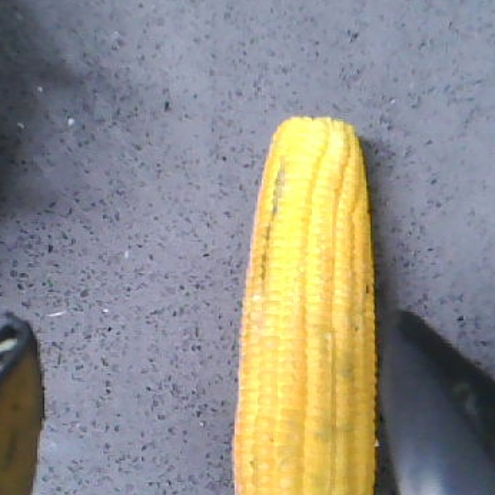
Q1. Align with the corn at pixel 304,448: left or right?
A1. right

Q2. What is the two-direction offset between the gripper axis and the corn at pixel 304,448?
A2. 0.033 meters to the right / 0.096 meters down

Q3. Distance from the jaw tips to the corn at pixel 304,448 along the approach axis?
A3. 0.088 meters

